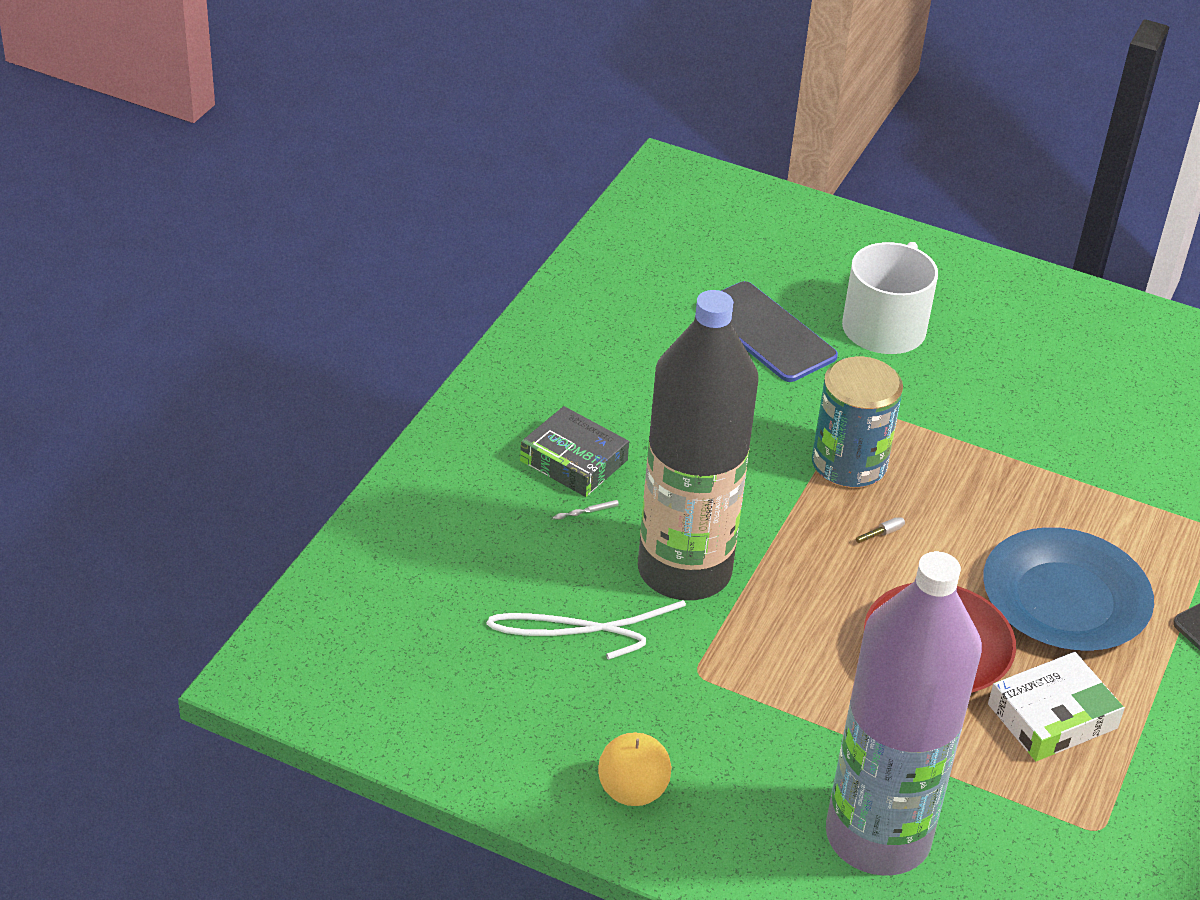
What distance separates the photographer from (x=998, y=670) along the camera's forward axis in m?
1.860

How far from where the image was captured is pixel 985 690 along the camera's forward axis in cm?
186.4

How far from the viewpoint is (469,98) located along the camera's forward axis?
142.51 inches

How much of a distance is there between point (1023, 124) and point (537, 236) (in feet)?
2.986

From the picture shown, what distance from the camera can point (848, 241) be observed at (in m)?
2.343

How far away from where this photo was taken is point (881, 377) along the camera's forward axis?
2001mm

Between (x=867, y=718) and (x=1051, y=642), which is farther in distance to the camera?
(x=1051, y=642)

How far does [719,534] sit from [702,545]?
0.018 meters

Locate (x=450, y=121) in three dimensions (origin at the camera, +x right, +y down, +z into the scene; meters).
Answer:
(-0.251, -0.552, 3.566)

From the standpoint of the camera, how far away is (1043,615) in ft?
6.332

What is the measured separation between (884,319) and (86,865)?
109.3 centimetres

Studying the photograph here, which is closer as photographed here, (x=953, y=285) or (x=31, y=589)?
(x=953, y=285)

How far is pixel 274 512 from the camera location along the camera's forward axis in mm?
2855

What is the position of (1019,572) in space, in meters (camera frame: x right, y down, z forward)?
(0.388, 0.113, 1.966)

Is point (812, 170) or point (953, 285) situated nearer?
point (953, 285)

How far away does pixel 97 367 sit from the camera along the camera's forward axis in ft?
10.023

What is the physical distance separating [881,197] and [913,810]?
1.951 metres

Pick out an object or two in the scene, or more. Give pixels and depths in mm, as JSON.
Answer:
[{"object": "box", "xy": [574, 451], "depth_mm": 2026}, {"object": "phone", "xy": [776, 335], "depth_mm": 2202}]
